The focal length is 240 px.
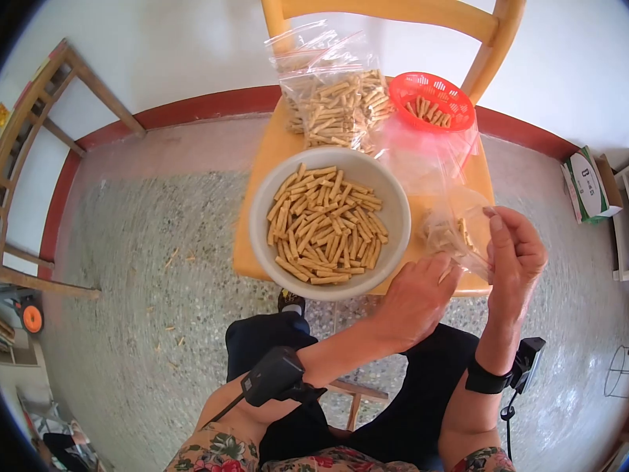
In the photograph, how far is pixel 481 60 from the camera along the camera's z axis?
0.888ft

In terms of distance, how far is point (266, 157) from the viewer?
15.39 inches

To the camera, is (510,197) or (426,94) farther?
(510,197)

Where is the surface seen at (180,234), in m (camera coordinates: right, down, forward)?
(-0.512, -0.004, 0.821)

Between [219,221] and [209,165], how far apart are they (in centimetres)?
25.3

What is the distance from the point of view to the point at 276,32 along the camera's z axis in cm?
29.9

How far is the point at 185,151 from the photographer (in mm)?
904

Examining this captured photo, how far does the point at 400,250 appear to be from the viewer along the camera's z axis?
10.31 inches

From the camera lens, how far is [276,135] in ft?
1.307

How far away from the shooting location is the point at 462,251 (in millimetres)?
270

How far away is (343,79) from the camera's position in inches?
12.46

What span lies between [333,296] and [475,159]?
0.340m

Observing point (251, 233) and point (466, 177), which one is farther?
point (466, 177)

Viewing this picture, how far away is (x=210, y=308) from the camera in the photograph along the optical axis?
745 mm

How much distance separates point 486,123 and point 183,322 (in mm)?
1472

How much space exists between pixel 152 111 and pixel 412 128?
119.6 centimetres

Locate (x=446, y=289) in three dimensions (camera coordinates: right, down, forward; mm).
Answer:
(136, 56, 220)

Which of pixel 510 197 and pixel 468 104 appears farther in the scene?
pixel 510 197

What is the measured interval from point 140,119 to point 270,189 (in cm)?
119.0

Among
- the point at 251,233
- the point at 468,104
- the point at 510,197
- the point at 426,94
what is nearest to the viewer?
the point at 251,233

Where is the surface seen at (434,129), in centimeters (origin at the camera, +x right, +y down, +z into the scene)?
(20.9, -18.9, 36.1)

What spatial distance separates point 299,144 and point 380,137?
0.138 meters

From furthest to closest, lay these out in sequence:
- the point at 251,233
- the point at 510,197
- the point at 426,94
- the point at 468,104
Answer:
the point at 510,197
the point at 426,94
the point at 468,104
the point at 251,233
